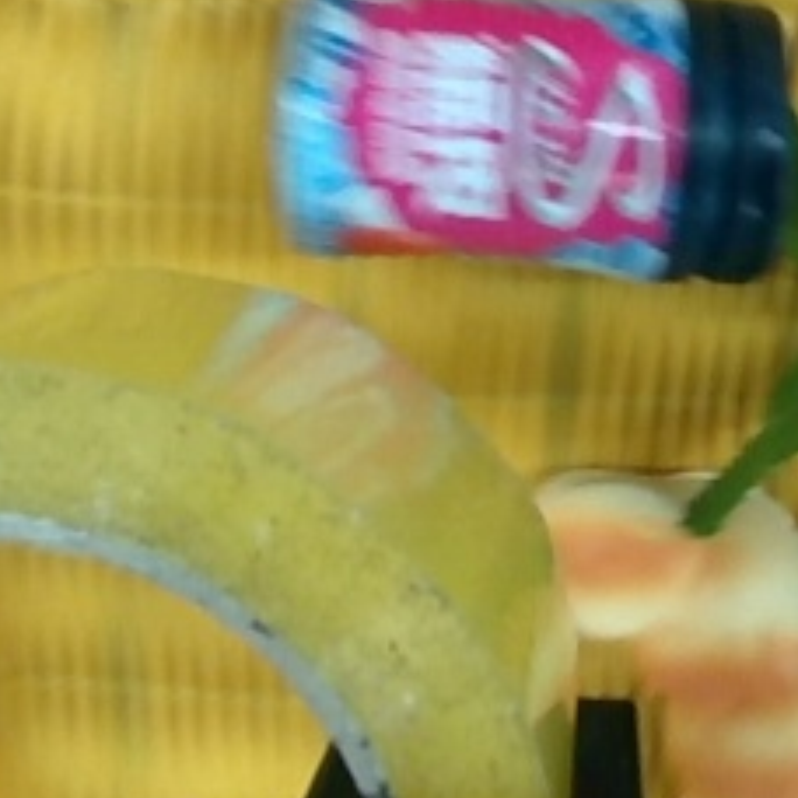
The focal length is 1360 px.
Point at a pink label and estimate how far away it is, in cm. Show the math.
Location: (512, 127)
Edge pixels: (352, 107), (684, 154)
Size in pixels = √((684 - 352)² + (154 - 107)²) = 335 px
Real size ≈ 5.1 cm
Depth = focal length · real size / size in pixels = 1360 · 5.1 / 335 = 20.7 cm
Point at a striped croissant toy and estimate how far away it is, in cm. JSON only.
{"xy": [775, 666], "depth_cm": 24.5}
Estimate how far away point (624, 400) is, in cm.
26.7
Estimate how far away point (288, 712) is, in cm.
28.1
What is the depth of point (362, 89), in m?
0.207
